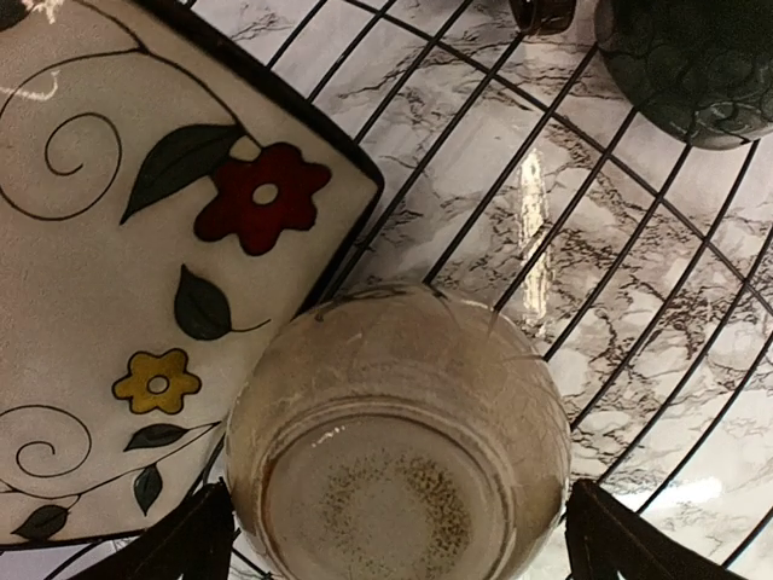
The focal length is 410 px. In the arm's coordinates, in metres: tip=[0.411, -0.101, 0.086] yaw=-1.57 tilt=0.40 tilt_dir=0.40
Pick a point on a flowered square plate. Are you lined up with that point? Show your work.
Flowered square plate: at (181, 199)
Going straight down, the gripper lands at: (397, 510)
Gap right in the picture ≈ -0.061 m
Gap up in the picture ≈ 0.081 m
Picture right, in the arm's axes = (cos(yaw), sin(yaw)) = (cos(-1.57), sin(-1.57)) = (0.001, -1.000)
Picture up, in the arm's axes = (-sin(yaw), cos(yaw)) = (1.000, 0.001)
Move = gap right × picture right + gap up × picture up = -0.061 × (0.001, -1.000) + 0.081 × (1.000, 0.001) = (0.081, 0.061) m
New position = tip + move = (0.411, -0.101) + (0.081, 0.061) = (0.492, -0.040) m
Length of the move = √(0.081² + 0.061²) = 0.101 m
Lined up (within 0.02 m)? 0.101 ≥ 0.02, so no
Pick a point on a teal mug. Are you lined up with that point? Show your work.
Teal mug: at (691, 61)
Going straight down, the gripper lands at: (397, 510)
Gap right in the picture ≈ 0.088 m
Gap up in the picture ≈ 0.120 m
Picture right, in the arm's axes = (cos(yaw), sin(yaw)) = (cos(-1.57), sin(-1.57)) = (0.001, -1.000)
Picture up, in the arm's axes = (-sin(yaw), cos(yaw)) = (1.000, 0.001)
Move = gap right × picture right + gap up × picture up = 0.088 × (0.001, -1.000) + 0.120 × (1.000, 0.001) = (0.120, -0.088) m
New position = tip + move = (0.411, -0.101) + (0.120, -0.088) = (0.531, -0.189) m
Length of the move = √(0.120² + (-0.088)²) = 0.149 m
Lined up (within 0.02 m)? 0.149 ≥ 0.02, so no
